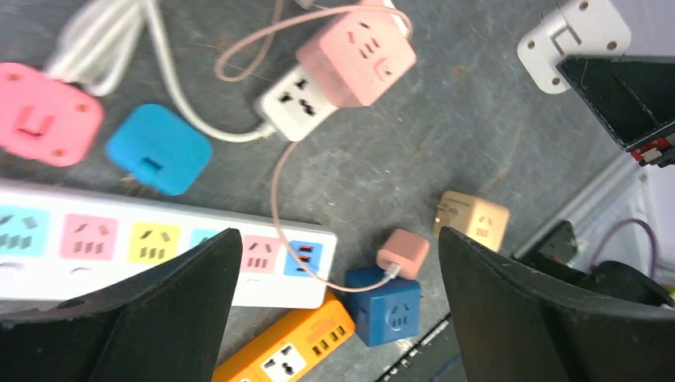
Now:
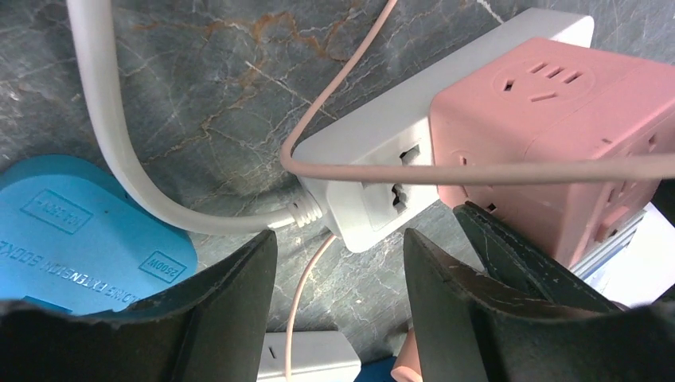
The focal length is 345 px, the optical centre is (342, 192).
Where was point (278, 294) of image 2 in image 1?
[269, 190]
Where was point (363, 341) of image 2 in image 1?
[351, 243]
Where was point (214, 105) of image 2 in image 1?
[207, 79]
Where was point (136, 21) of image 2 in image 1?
[172, 51]
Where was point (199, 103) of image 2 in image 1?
[201, 79]
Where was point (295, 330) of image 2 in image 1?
[290, 221]
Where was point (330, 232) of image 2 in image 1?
[289, 147]
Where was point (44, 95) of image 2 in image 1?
[146, 83]
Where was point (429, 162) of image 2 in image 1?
[314, 82]
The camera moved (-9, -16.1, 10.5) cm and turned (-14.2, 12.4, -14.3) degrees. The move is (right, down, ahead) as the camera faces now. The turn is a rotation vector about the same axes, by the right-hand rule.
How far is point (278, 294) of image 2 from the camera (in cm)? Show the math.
In image 1: (269, 190)
Lens distortion: small
Corrected for the turn = (269, 190) rotated by (14.2, -12.4, 14.3) degrees = (196, 69)
Parallax in y = 69 - 294 = -225 px
Pixels from centre = 69 - 192 = -123 px
Depth = (focal length × move down - pixels from centre × move ahead) / parallax = (345 × (-16.1) - (-123) × 10.5) / (-225) = (-5554.5 - (-1291.5)) / (-225) = -4263 / (-225) = 18.9 cm
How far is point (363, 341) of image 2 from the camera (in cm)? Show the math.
In image 1: (351, 243)
Lens distortion: small
Corrected for the turn = (351, 243) rotated by (14.2, -12.4, 14.3) degrees = (274, 149)
Parallax in y = 149 - 341 = -192 px
Pixels from centre = 149 - 192 = -43 px
Depth = (focal length × move down - pixels from centre × move ahead) / parallax = (345 × (-16.1) - (-43) × 10.5) / (-192) = (-5554.5 - (-451.5)) / (-192) = -5103 / (-192) = 26.6 cm
